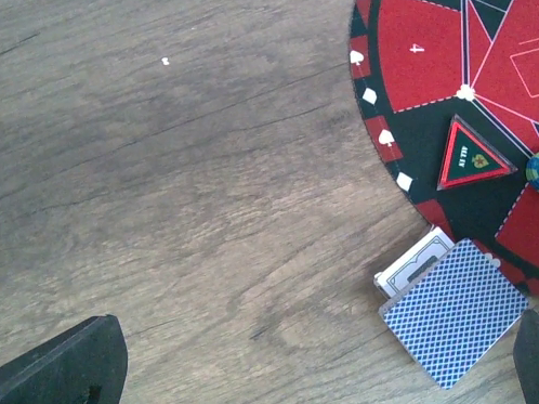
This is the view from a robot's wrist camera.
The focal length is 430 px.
### left or right to line up w/ the triangular marker located at 471,159?
Right!

### How far ahead along the tool axis is the triangular marker located at 471,159 from the TCP?
Roughly 26.4cm ahead of the tips.

